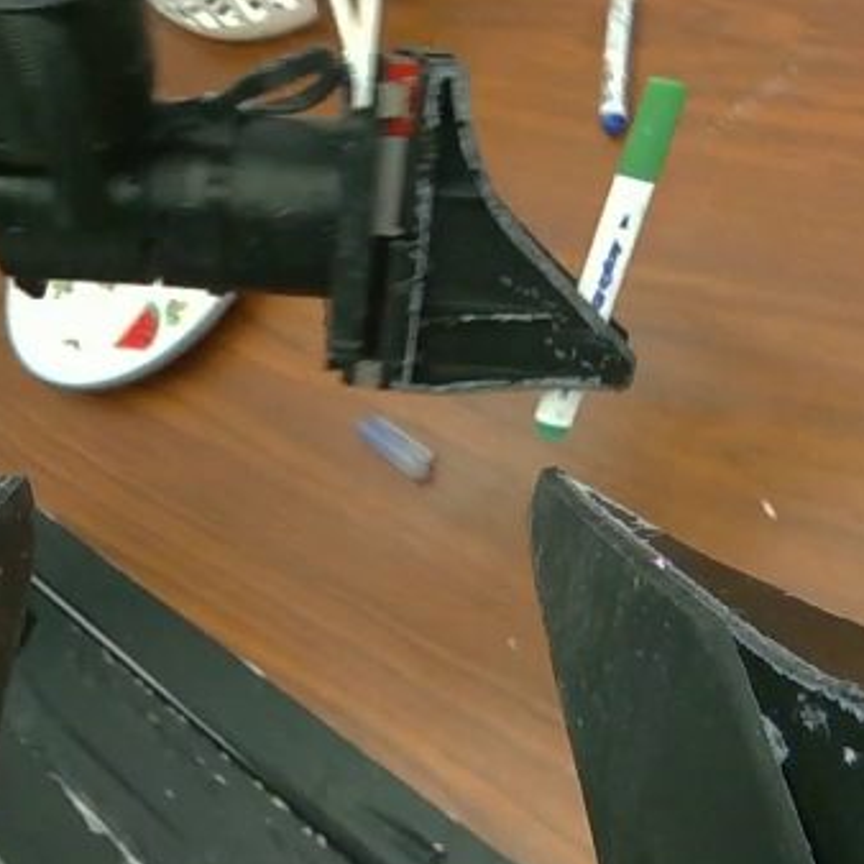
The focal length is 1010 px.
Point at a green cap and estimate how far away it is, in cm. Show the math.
Location: (650, 141)
Endpoints: (635, 178), (670, 81)
Size in the image = √((670 − 635)² + (178 − 81)²) = 103 px
Real size ≈ 3.1 cm
Distance = focal length × real size / size in the image = 1010 × 3.1 / 103 = 30.4 cm
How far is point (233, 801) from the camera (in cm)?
44.1
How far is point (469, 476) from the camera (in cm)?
44.9
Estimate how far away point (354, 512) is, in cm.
47.4
